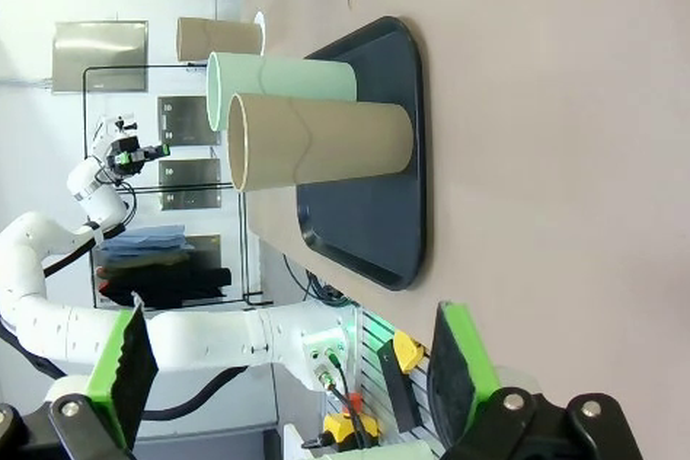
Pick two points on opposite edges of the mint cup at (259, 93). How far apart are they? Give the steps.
True size ≈ 17.0 cm
Endpoints: (207, 93), (355, 93)
Size in pixels = 355 − 207 = 148 px
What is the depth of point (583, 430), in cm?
8.1
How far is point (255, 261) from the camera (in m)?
4.36
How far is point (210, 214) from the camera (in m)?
4.27
